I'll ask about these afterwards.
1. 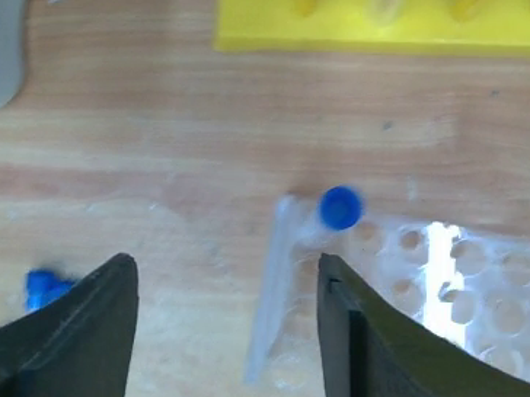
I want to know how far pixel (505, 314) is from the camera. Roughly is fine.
27 cm
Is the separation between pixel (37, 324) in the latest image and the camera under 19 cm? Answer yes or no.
yes
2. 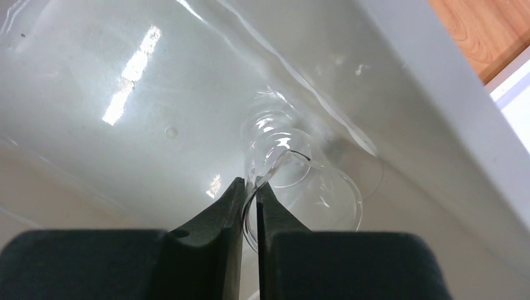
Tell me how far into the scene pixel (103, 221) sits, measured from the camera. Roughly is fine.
22 cm
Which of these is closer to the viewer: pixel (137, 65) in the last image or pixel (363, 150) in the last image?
pixel (137, 65) in the last image
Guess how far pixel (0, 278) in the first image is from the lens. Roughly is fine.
30 cm
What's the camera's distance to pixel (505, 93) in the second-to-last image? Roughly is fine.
26 cm
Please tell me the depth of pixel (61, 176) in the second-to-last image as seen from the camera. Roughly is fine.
29 cm
